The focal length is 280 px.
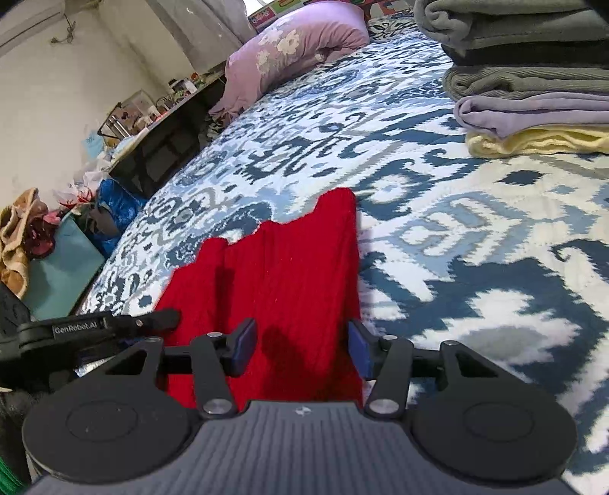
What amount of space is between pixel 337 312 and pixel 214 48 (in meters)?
1.776

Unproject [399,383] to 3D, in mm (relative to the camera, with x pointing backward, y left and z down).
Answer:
(-65, -25, 33)

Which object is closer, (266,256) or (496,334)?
(496,334)

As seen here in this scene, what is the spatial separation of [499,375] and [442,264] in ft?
0.402

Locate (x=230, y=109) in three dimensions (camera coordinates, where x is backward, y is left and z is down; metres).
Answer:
(-1.169, 0.332, -0.686)

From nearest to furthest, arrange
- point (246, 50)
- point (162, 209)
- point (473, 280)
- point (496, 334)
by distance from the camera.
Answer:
point (496, 334) → point (473, 280) → point (162, 209) → point (246, 50)

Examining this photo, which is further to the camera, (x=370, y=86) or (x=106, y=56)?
(x=106, y=56)

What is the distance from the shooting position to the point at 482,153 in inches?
8.28

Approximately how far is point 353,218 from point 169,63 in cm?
211.6

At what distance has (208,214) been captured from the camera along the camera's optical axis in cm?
44.6

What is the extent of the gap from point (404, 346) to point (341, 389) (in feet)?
0.191

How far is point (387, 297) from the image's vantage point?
0.594 feet

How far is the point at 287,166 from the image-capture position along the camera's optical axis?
398mm

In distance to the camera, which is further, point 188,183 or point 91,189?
point 91,189

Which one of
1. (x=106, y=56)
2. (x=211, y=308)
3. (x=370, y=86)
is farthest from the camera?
(x=106, y=56)

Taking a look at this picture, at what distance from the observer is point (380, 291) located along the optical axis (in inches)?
7.34

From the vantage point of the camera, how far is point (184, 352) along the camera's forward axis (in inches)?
3.33

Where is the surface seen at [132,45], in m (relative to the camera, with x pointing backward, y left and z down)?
(-1.428, 1.299, -1.626)

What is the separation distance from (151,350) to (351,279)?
0.410 ft

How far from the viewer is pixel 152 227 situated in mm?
585

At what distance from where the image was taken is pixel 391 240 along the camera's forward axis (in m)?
0.211

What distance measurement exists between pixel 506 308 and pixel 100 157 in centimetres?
170.0

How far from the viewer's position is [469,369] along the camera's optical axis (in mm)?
72
